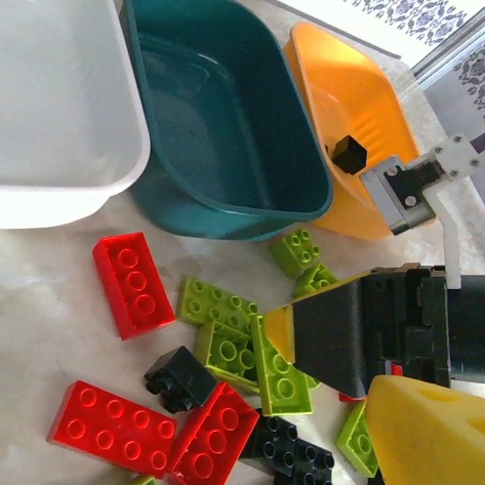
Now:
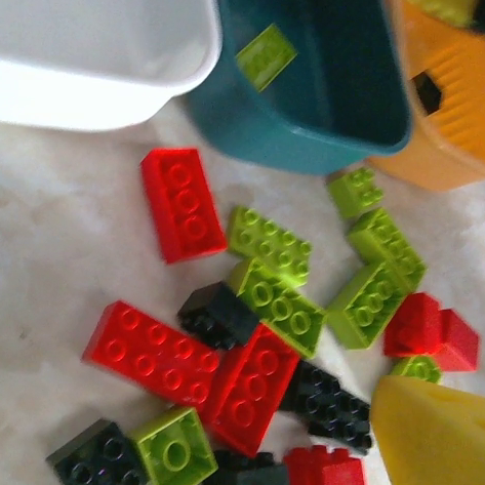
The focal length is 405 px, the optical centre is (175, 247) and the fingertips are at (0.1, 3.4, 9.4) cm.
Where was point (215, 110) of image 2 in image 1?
[156, 195]
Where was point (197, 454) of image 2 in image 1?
out of view
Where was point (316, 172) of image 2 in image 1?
[256, 238]
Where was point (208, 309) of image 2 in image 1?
[169, 369]
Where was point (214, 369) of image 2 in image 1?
[172, 435]
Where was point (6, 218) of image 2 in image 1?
out of view
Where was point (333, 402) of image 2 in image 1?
[290, 448]
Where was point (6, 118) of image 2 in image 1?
out of view
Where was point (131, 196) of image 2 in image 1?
[85, 281]
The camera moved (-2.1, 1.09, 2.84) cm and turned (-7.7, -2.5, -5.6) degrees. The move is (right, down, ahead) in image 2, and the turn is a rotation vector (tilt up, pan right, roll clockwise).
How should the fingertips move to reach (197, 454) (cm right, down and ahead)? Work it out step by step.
Match in image 1: out of view, so can't triangulate
Depth by eye: about 19.5 cm
Right of the camera = (x - centre x) * depth / focal length = (197 - 175) * 19.5 / 405 = 1.1 cm
Down from the camera = (y - centre y) * depth / focal length = (454 - 247) * 19.5 / 405 = 10.0 cm
From the fingertips = (right, down, depth) - fingertips = (1.1, 10.0, 19.5) - (0.1, 3.4, 9.4) = (1.0, 6.6, 10.1) cm
Between the fingers? no
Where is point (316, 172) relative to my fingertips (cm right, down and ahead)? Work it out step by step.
Match in image 1: (256, 238)
Lens distortion: small
With the camera's turn undone = (256, 238) rotated by (7.7, 2.5, 5.6) degrees = (279, 192)
Parallax in x = 279 - 316 = -37 px
Pixels from centre = 279 - 175 = 104 px
Depth = (focal length * move right - pixels from centre * move ahead) / parallax = (405 * (-2.1) - 104 * 2.84) / (-37) = (-850.5 - 295.36) / (-37) = -1145.86 / (-37) = 31.0 cm
Right of the camera = (x - centre x) * depth / focal length = (316 - 175) * 31.0 / 405 = 10.8 cm
Down from the camera = (y - centre y) * depth / focal length = (172 - 247) * 31.0 / 405 = -5.7 cm
From the fingertips = (right, down, depth) - fingertips = (10.8, -5.7, 31.0) - (0.1, 3.4, 9.4) = (10.7, -9.1, 21.6) cm
Between the fingers? no
